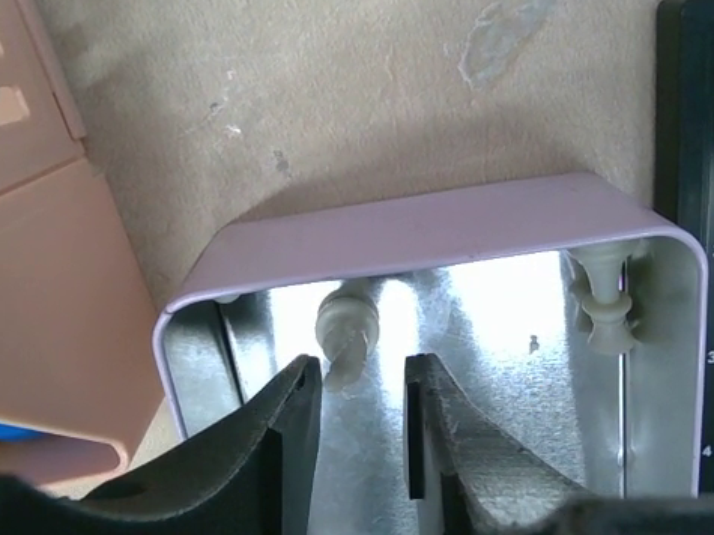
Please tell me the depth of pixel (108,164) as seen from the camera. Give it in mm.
roughly 171 millimeters

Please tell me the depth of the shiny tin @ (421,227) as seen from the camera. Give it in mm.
roughly 145 millimeters

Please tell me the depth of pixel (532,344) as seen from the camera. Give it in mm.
roughly 185 millimeters

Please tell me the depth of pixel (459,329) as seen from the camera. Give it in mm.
roughly 183 millimeters

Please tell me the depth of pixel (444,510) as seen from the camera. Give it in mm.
roughly 68 millimeters

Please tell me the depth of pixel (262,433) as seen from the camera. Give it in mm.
roughly 95 millimeters

